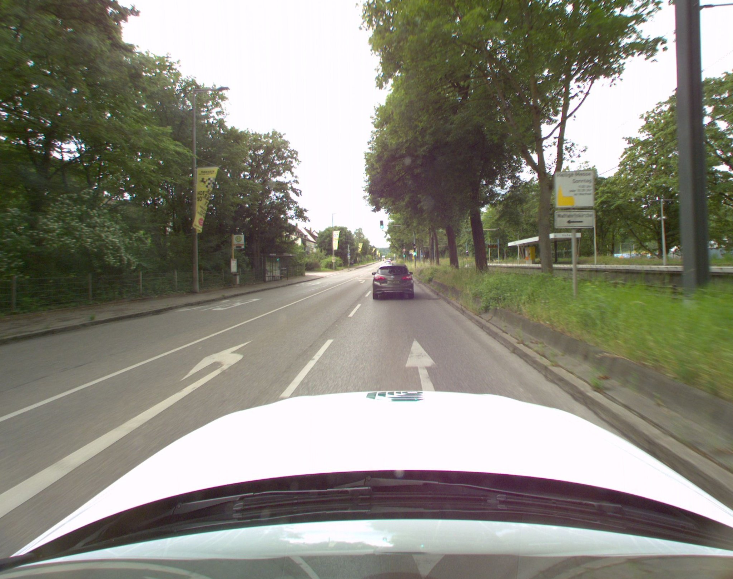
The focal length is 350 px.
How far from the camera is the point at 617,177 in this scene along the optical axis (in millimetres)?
28947

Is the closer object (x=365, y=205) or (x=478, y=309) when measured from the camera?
(x=478, y=309)

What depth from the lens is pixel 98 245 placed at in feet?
46.4

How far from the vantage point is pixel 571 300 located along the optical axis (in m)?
5.66

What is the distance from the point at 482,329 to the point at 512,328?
0.90 meters

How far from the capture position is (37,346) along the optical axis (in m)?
7.88

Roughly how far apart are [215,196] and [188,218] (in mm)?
2740

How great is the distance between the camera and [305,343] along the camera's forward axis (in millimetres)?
6824

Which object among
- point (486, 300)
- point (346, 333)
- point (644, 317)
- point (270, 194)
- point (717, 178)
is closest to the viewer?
point (644, 317)

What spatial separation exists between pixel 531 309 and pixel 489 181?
366 inches

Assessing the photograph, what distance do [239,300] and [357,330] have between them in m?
10.5

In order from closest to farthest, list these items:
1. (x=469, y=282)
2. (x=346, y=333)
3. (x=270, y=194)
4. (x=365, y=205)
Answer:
(x=346, y=333) → (x=469, y=282) → (x=365, y=205) → (x=270, y=194)

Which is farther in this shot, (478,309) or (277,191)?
(277,191)

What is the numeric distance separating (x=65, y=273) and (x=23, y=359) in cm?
827

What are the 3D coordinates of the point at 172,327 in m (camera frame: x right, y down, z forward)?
(-5.02, 0.95, 9.57)

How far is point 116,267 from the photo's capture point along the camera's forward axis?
605 inches

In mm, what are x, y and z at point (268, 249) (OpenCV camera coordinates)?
(-8699, -3618, 31734)

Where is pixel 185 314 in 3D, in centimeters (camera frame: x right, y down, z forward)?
(-607, 80, 1229)

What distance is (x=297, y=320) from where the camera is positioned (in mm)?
9601

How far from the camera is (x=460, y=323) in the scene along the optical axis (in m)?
8.53

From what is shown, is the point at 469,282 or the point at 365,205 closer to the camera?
the point at 469,282

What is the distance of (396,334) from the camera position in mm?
7428

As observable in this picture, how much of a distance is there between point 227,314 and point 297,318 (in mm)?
3195
